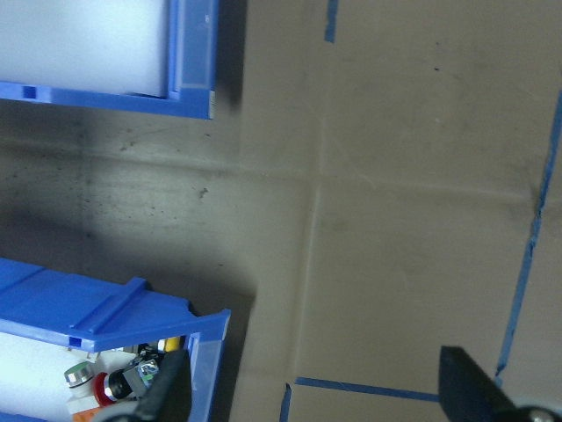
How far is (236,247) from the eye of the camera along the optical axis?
448 mm

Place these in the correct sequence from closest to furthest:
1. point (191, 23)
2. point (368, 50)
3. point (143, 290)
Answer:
point (191, 23)
point (368, 50)
point (143, 290)

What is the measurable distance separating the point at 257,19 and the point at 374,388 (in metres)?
0.42

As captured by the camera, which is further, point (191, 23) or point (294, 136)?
point (294, 136)

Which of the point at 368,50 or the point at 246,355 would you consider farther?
the point at 246,355

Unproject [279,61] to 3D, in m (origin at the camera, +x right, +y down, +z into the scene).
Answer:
(-0.005, -0.149, 0.408)

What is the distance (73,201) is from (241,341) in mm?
245

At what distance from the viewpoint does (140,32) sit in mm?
387

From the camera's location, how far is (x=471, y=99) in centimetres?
40.7

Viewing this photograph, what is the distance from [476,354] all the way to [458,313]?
5.5 centimetres

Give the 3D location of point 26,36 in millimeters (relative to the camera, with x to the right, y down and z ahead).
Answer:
(-251, -169, 392)

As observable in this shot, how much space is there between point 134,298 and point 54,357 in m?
0.14

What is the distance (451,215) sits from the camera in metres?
0.43

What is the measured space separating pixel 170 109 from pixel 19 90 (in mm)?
111

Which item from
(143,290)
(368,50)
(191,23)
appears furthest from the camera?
(143,290)

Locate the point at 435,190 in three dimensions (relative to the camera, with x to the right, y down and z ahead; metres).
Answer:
(0.158, -0.021, 0.426)

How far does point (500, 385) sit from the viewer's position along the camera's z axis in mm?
465

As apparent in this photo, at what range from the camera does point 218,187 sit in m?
0.44

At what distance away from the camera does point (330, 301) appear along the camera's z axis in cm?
45.5

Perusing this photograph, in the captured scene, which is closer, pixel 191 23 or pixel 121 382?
pixel 191 23

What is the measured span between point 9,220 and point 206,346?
26.8 centimetres

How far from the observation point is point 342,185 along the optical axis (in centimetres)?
42.9

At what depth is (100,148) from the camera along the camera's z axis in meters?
0.43
